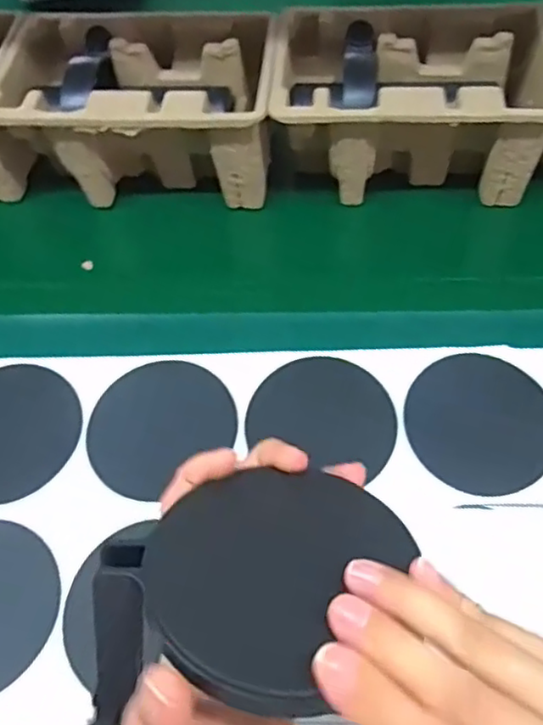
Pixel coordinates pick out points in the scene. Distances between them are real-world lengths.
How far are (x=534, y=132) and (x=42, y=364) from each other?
0.402 m

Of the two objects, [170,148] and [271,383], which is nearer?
[271,383]

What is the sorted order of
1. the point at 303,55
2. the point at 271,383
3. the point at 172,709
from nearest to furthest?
the point at 172,709 → the point at 271,383 → the point at 303,55

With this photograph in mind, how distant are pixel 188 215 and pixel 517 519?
403 mm

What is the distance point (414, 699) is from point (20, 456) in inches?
11.77

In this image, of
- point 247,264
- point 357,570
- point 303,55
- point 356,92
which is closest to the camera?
point 357,570

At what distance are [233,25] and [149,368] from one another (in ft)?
1.064

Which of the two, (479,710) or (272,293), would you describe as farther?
(272,293)

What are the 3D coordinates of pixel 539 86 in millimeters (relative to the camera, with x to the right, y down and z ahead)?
(224, -232, 513)

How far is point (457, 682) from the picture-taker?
0.616ft

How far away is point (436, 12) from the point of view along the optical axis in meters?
0.541

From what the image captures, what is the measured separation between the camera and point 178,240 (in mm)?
625

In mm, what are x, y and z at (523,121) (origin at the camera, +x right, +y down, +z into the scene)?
(189, -181, 462)

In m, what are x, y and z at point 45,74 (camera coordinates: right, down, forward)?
(-0.200, -0.256, 0.567)

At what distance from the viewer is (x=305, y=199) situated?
601 millimetres

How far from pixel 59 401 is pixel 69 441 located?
2.9 cm

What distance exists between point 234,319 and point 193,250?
0.138 m

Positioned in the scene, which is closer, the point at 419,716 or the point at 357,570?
the point at 419,716

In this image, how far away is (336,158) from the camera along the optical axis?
1.695 ft

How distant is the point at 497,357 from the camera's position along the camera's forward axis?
419 mm

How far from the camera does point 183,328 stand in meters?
0.526

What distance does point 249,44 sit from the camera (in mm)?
555

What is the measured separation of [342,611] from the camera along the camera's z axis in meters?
0.204
